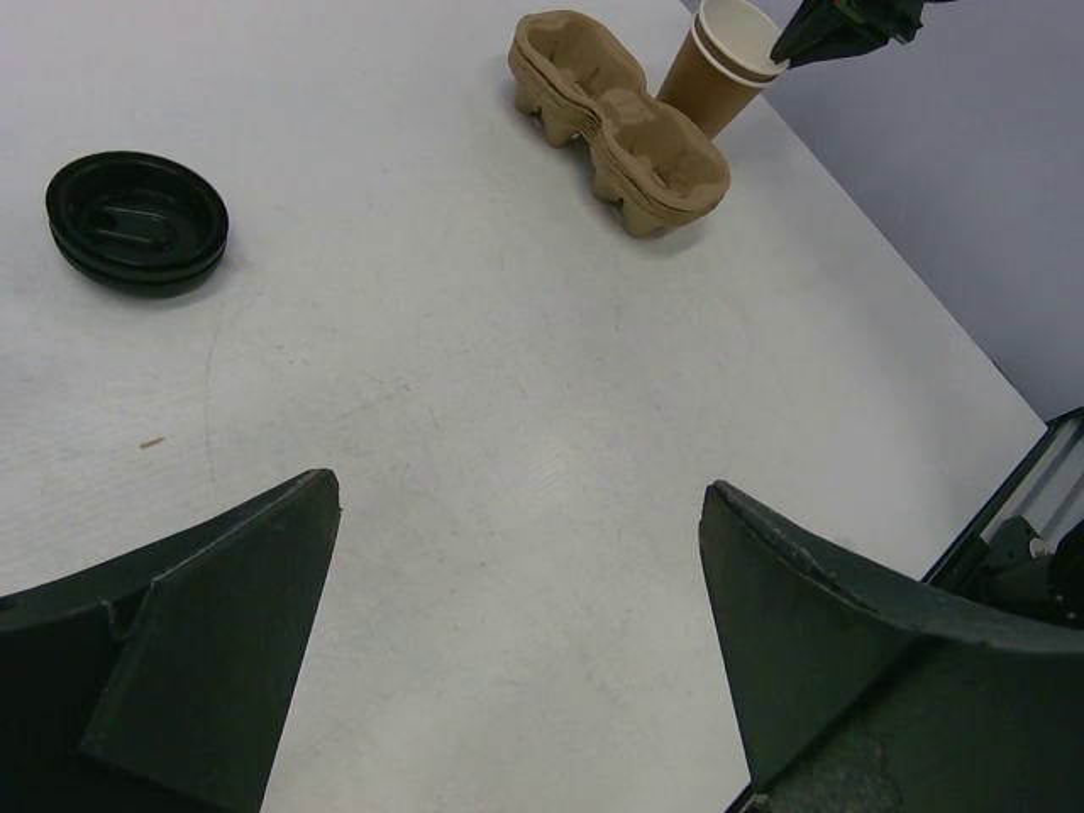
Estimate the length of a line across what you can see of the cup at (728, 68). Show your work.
Actual size ≈ 7.5 cm
Edges: (686, 37), (760, 92)
Size in pixels = √((760 − 686)² + (92 − 37)²) = 92 px
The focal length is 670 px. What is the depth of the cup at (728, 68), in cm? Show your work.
Depth = focal length × actual size / size in pixels = 670 × 7.5 / 92 = 54.6 cm
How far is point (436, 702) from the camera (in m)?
0.35
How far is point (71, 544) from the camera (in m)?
0.32
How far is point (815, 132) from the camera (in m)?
0.79
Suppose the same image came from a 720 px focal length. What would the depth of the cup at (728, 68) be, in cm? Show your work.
Depth = focal length × actual size / size in pixels = 720 × 7.5 / 92 = 58.7 cm
